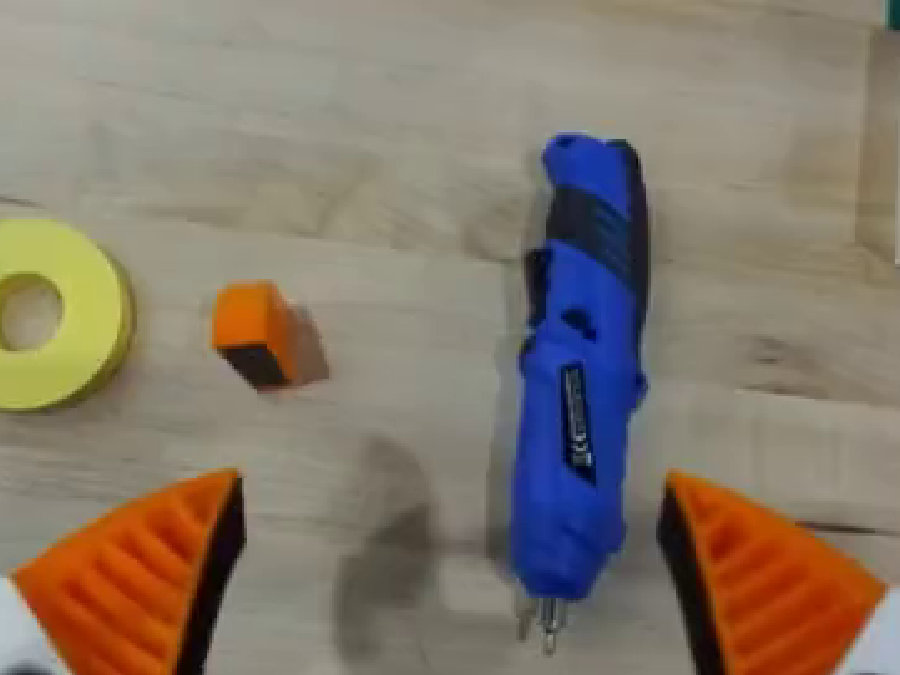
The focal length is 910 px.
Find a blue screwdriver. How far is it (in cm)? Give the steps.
Location: (584, 384)
Opposite edges: (569, 605), (595, 137)
Size in pixels = √((595 − 569)² + (605 − 137)²) = 469 px
Real size ≈ 20.6 cm
Distance = focal length × real size ÷ size in pixels = 910 × 20.6 ÷ 469 = 40.0 cm
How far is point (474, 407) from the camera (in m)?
0.42
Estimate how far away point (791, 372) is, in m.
0.43
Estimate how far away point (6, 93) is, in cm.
44.4
